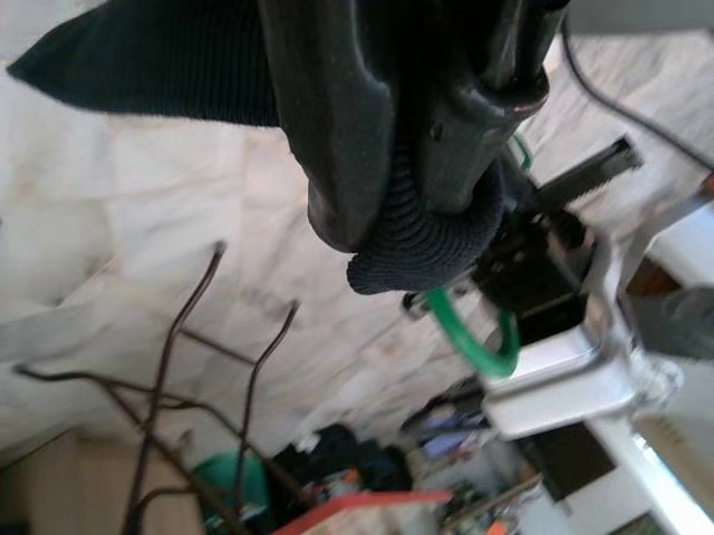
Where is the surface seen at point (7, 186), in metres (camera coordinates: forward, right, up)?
(0.785, -0.628, 0.165)

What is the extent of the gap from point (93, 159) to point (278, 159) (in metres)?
0.356

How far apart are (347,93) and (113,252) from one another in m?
1.038

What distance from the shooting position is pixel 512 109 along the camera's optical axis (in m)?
0.067

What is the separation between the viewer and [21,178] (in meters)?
0.785

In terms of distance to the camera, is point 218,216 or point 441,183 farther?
point 218,216

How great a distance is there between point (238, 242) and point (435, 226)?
3.549 ft

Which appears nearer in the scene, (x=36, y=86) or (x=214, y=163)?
(x=36, y=86)

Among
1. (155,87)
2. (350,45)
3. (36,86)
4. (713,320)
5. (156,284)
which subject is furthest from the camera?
(156,284)

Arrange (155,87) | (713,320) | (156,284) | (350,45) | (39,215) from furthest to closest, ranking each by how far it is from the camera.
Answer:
(156,284), (39,215), (713,320), (155,87), (350,45)

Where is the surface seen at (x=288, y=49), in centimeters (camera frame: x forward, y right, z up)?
(6.9, -1.1, 3.6)

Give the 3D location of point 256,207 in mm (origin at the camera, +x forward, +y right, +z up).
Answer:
(1045, -239, 166)

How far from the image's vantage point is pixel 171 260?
1.055 m

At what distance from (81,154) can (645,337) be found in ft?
2.936

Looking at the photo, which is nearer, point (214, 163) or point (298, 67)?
point (298, 67)

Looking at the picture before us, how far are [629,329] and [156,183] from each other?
2.857 feet

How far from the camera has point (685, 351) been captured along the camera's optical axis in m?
0.265

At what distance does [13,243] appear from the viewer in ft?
2.819

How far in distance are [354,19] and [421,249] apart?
0.122 feet

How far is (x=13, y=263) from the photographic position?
888 millimetres

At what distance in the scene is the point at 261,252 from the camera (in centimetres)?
117.3

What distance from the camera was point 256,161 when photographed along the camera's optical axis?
0.946m

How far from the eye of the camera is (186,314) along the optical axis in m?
1.046
